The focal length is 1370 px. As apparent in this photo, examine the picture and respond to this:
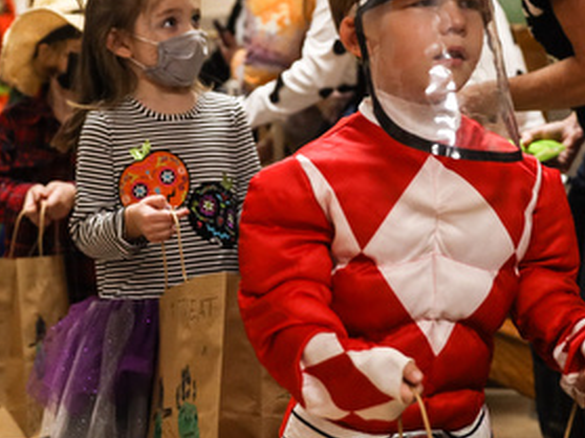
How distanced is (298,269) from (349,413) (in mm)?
170

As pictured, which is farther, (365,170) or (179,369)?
(179,369)

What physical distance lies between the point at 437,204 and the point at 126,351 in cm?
90

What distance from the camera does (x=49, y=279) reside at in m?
2.51

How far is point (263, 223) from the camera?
155 cm

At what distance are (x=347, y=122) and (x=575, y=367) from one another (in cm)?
40

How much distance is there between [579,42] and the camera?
205cm

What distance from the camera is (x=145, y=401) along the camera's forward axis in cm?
229

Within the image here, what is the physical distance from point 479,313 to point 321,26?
1535 mm

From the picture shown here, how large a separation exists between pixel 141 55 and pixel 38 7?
2.32 ft

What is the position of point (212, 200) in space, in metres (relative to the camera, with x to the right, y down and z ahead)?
(-0.13, -0.03, 2.30)

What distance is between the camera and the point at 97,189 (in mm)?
2329

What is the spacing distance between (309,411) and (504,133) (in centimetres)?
41

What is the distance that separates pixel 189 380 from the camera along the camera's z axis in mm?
2018

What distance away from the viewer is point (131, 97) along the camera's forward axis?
2385 millimetres

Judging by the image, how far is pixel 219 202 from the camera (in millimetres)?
2303

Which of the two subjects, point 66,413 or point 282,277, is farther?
point 66,413

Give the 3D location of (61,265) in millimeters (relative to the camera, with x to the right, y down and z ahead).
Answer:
(-413, 82, 2530)

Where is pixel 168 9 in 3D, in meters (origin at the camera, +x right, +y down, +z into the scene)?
(-0.21, -0.36, 2.39)

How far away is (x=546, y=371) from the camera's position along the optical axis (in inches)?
105

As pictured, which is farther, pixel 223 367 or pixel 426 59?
pixel 223 367
